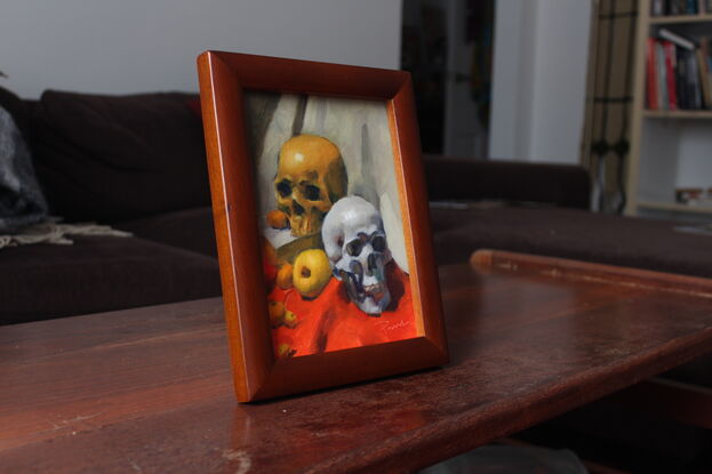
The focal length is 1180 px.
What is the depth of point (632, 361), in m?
0.945
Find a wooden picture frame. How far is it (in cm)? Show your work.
Location: (246, 226)
Opposite edges: (277, 58), (338, 384)
Span in the image = sqrt((338 - 277)^2 + (384 - 58)^2) = 332 px
Actual span ≈ 23.0 cm
Depth = focal length * actual span / span in the image = 1180 * 23.0 / 332 = 81.7 cm
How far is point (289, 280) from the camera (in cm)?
84.3
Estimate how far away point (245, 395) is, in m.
0.799
